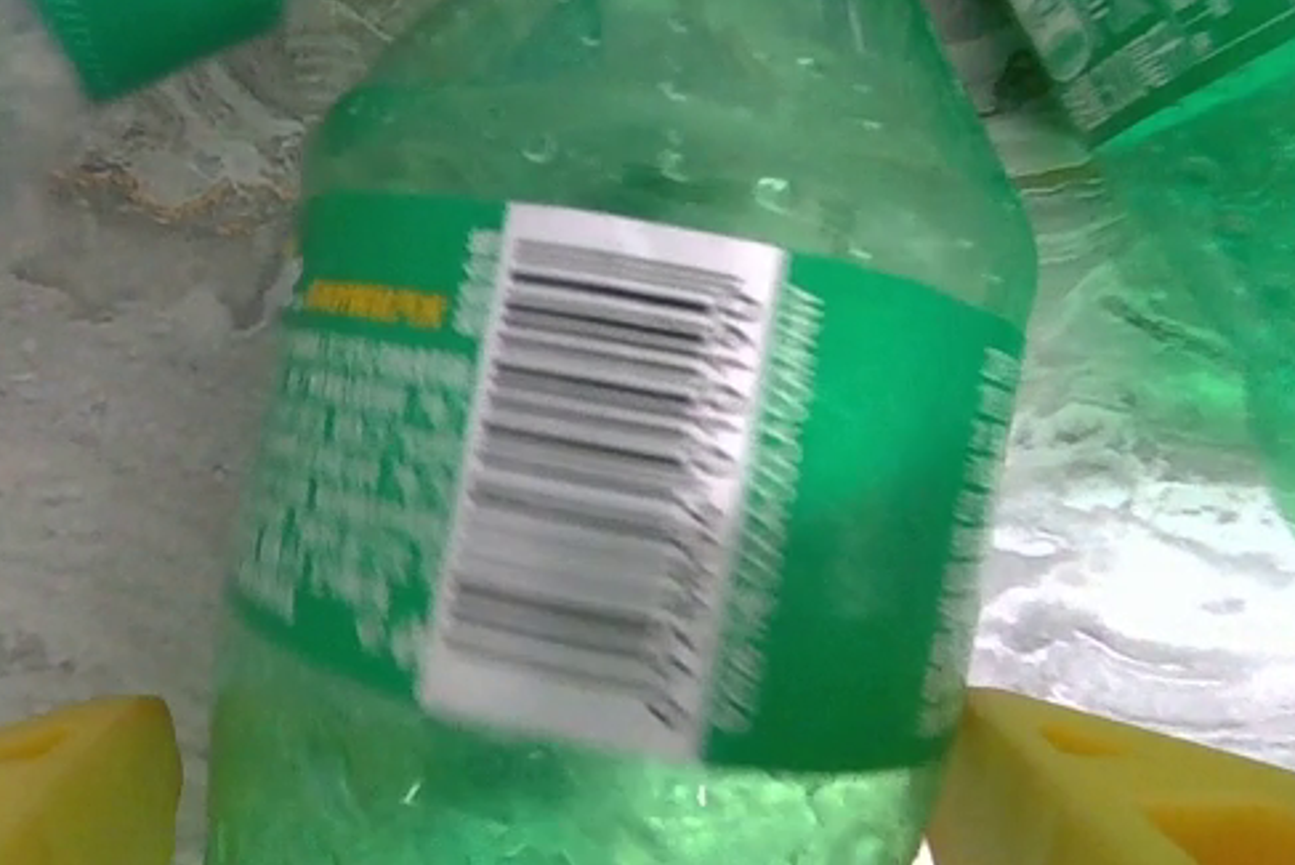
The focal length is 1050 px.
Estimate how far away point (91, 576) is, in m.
0.11
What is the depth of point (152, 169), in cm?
11.4
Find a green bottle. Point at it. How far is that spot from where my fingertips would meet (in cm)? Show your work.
Where the fingertips would meet: at (543, 754), depth ≈ 9.3 cm
Green bottle: at (650, 387), depth ≈ 6.5 cm
Forward = object depth - fingertip depth = 6.5 - 9.3 = -2.8 cm
Right of the fingertips ≈ 0.6 cm
Down from the fingertips ≈ -3.3 cm
Total distance = √(forward² + right² + down²) = √((-2.8)² + 0.6² + (-3.3)²) = 4.4 cm
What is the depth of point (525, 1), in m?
0.08
